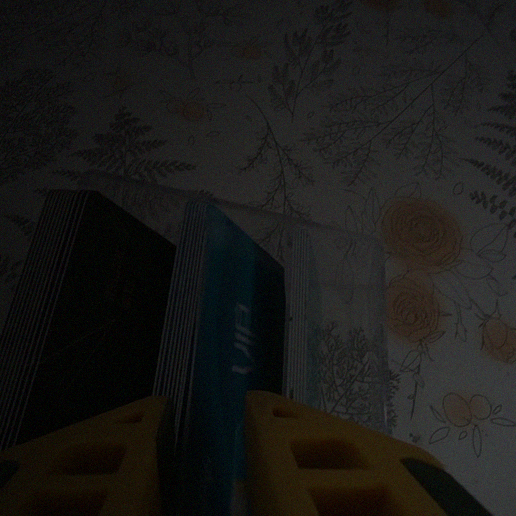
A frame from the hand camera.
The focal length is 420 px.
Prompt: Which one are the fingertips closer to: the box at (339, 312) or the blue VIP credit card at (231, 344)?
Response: blue VIP credit card

